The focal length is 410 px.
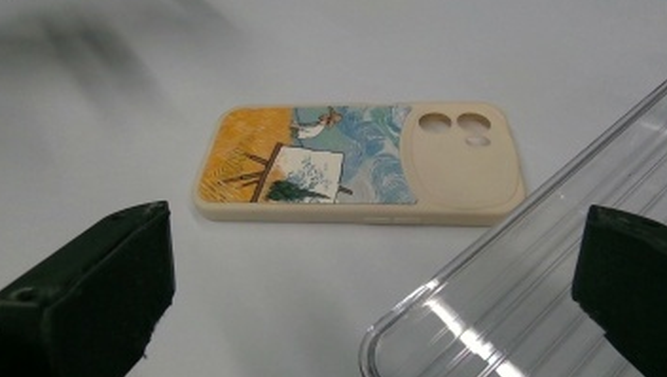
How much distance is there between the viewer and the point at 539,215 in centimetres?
20.1

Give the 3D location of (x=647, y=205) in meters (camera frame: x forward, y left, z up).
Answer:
(0.198, -0.151, -0.008)

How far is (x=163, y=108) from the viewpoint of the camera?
0.283 m

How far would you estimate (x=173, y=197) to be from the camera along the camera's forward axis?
0.758ft

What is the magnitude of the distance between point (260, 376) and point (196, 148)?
0.145m

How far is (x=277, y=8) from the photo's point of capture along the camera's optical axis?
0.355m

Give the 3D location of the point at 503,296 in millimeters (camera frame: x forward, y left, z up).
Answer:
(177, -73, -46)

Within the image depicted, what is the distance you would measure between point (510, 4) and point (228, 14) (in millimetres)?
235

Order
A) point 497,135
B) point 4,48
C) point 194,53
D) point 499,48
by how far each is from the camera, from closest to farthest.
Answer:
point 497,135
point 499,48
point 194,53
point 4,48

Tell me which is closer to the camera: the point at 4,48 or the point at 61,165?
the point at 61,165

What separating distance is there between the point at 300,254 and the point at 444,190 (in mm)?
77

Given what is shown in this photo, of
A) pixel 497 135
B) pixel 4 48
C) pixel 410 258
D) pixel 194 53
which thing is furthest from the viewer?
pixel 4 48

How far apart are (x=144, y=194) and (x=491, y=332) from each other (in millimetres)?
193

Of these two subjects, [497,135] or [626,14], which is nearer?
[497,135]

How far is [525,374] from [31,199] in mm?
274

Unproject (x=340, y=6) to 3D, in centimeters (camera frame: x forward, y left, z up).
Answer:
(34.7, -0.6, 15.5)

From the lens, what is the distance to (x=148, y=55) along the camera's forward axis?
1.081 feet

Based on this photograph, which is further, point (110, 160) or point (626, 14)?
point (626, 14)

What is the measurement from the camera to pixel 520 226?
0.198 m

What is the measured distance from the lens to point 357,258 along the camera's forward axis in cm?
19.5

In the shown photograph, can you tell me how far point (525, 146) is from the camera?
22.9 centimetres

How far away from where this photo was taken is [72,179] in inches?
9.84

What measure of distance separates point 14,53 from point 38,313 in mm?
405
